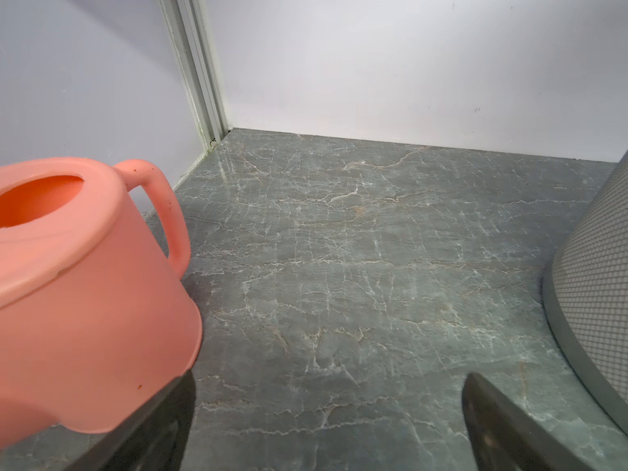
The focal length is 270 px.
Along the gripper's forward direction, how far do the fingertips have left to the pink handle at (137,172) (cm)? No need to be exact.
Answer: 11 centimeters
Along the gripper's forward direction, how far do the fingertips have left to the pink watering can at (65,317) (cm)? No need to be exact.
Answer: 2 centimeters
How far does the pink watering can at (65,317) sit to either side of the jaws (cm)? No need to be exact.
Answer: 10 centimeters to the left
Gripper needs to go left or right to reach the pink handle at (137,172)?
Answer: left
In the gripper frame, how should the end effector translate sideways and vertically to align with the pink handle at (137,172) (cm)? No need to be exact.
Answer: 11 centimeters to the left, 5 centimeters up
